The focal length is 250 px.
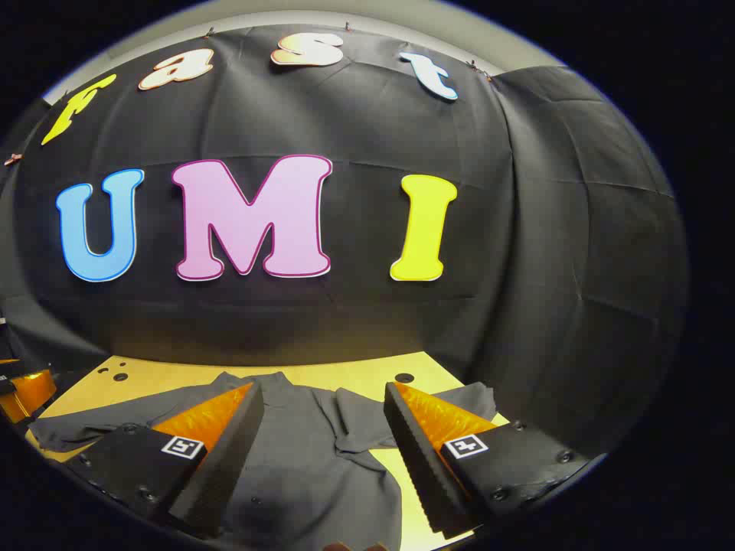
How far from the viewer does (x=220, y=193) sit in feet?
1.352

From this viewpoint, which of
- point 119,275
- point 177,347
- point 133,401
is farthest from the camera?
point 177,347

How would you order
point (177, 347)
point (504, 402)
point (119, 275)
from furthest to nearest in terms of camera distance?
point (504, 402)
point (177, 347)
point (119, 275)

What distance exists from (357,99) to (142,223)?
631 mm

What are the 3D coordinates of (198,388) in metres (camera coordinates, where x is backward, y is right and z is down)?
(-0.435, -0.398, 0.319)

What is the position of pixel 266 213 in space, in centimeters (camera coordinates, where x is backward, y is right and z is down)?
(-46.2, -20.3, -14.7)

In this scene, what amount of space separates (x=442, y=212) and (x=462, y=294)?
298 millimetres

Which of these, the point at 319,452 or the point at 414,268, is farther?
the point at 414,268

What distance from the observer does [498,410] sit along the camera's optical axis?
0.611 metres

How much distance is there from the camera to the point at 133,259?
1.230ft

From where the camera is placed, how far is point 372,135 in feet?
1.713

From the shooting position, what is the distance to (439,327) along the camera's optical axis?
757mm

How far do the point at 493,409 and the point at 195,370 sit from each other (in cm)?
79.1

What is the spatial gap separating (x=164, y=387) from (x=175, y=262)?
1.245 ft

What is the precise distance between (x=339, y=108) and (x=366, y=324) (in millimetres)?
641

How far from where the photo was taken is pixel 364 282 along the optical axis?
60.1 cm

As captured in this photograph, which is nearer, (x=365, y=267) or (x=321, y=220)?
(x=321, y=220)

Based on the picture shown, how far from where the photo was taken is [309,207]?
0.497 metres

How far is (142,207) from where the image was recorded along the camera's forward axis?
359 millimetres

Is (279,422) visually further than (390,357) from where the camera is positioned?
No

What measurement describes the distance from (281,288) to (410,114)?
0.643 m

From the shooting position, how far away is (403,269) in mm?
630

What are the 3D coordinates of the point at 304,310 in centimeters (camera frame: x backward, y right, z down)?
(-56.7, -14.9, 9.5)
